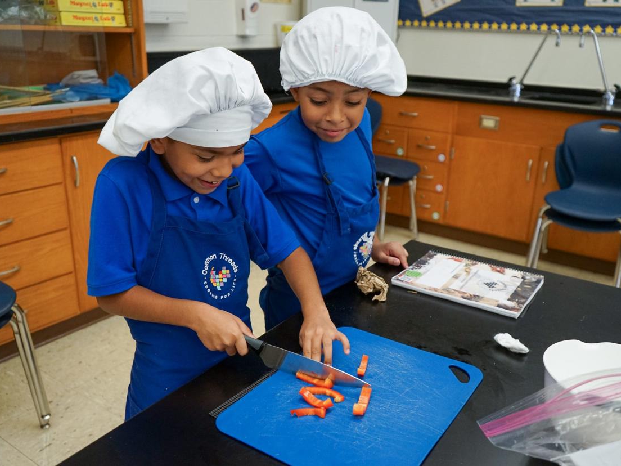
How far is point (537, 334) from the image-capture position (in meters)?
1.05

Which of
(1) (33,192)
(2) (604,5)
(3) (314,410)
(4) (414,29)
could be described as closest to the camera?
(3) (314,410)

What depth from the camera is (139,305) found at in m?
0.95

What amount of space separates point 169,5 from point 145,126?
2.44 m

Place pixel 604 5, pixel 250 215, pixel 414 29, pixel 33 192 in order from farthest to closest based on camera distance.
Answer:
1. pixel 414 29
2. pixel 604 5
3. pixel 33 192
4. pixel 250 215

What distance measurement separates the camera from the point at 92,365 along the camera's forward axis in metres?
2.28

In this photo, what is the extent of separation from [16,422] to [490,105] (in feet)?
9.23

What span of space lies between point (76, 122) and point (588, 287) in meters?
1.98

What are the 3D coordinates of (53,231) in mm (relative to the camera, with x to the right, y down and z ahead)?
(-1026, -6, 2333)

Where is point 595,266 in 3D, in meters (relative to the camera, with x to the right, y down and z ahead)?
(1.62, 0.19, 3.30)

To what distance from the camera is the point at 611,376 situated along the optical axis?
68 cm

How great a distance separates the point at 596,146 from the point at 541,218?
1.51ft

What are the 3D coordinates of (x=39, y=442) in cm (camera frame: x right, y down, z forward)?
(-86, 67, 186)

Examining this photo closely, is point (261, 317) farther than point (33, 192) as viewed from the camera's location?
Yes

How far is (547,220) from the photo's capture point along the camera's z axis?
9.21 ft

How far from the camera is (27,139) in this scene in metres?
2.15

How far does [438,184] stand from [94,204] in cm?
301

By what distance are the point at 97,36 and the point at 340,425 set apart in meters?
2.57

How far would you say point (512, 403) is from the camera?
0.83 meters

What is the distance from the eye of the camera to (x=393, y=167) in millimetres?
3375

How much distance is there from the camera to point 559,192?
292 cm

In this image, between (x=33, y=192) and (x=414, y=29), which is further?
(x=414, y=29)

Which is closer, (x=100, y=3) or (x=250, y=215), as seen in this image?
(x=250, y=215)
